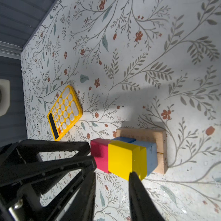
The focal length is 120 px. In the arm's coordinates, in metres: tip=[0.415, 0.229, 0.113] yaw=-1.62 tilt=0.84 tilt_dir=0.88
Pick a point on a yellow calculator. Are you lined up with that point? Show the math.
Yellow calculator: at (65, 111)
Going straight down, the gripper lands at: (134, 163)
Gap right in the image ≈ -0.228 m
Gap up in the image ≈ 0.040 m
Image right, in the arm's axes = (cos(yaw), sin(yaw)) = (cos(-1.62), sin(-1.62)) = (-0.049, -0.999)
Image up, in the arm's axes = (-sin(yaw), cos(yaw)) = (0.999, -0.049)
Move = gap right × image right + gap up × image up = -0.228 × (-0.049, -0.999) + 0.040 × (0.999, -0.049) = (0.051, 0.226) m
New position = tip + move = (0.415, 0.229) + (0.051, 0.226) = (0.466, 0.455) m
Length of the move = √(0.051² + 0.226²) = 0.232 m
Lined up (within 0.02 m)? 0.232 ≥ 0.02, so no
